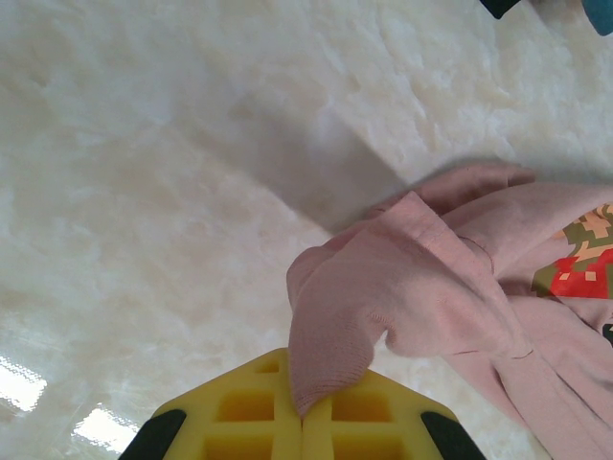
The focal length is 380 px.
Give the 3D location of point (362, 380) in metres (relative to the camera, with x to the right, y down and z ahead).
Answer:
(0.012, 0.029, 0.075)

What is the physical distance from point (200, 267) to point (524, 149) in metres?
0.267

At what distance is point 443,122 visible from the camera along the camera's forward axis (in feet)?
0.880

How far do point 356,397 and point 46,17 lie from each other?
0.214 meters

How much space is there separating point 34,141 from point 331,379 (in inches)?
7.06

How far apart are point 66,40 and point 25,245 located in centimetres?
10.0

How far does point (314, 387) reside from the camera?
0.232ft

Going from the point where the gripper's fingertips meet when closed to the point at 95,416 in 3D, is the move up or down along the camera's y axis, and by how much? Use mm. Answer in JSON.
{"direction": "down", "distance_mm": 54}

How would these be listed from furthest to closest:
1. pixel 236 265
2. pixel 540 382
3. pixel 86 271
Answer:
pixel 540 382 → pixel 236 265 → pixel 86 271

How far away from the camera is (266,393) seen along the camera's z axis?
0.237ft

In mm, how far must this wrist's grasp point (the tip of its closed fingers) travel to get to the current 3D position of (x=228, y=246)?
123

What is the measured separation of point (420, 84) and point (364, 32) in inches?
2.10

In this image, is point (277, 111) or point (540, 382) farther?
point (540, 382)

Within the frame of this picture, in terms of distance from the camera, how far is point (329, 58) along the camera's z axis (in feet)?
0.768

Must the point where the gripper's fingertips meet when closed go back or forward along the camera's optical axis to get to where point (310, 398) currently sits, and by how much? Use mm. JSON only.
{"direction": "back", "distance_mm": 26}

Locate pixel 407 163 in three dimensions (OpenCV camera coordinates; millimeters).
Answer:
(73, -47, 255)

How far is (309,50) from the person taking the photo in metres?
0.229

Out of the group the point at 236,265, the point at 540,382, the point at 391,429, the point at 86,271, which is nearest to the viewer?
the point at 391,429

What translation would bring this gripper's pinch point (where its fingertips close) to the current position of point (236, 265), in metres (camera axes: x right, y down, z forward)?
(-0.036, -0.016, 0.115)

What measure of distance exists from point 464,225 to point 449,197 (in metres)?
0.049

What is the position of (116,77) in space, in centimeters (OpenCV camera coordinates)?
(-9.2, -7.8, 18.8)

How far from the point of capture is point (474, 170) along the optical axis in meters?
0.270

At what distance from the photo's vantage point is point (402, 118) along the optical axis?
255 millimetres

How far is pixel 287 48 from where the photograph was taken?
224 mm

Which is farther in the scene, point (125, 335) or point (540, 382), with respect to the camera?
point (540, 382)

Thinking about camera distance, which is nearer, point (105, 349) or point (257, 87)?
point (105, 349)

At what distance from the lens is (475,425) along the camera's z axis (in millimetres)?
273
